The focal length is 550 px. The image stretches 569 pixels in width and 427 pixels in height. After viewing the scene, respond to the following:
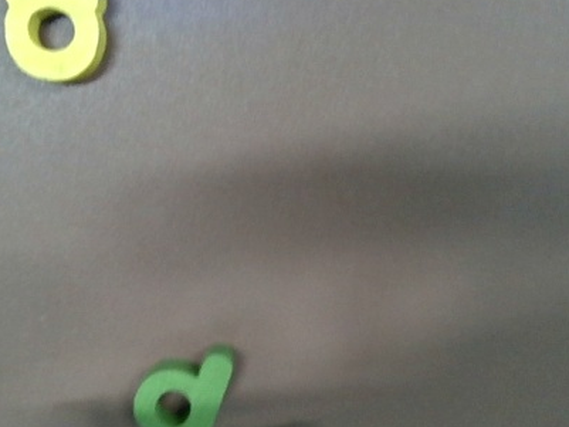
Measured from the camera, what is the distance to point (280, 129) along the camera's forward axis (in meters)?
0.149

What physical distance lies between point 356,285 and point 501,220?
0.139 feet

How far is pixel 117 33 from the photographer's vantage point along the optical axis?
144mm

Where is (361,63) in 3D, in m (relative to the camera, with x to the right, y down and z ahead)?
(0.019, -0.039, 0.147)

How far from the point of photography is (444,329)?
0.525 feet

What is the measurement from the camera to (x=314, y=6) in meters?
0.145

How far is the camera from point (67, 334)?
157 millimetres

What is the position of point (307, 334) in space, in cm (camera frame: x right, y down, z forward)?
(0.6, 3.5, 15.9)

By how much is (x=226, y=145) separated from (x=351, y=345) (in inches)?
2.66

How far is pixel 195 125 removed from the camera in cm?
14.8

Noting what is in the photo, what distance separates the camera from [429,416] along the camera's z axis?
164 mm

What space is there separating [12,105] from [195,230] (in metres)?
0.061

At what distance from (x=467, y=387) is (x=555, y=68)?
0.295ft

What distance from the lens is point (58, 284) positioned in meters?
0.154

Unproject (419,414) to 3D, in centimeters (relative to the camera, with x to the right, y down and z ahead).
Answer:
(4.0, 6.0, 16.4)

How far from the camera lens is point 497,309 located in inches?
6.27
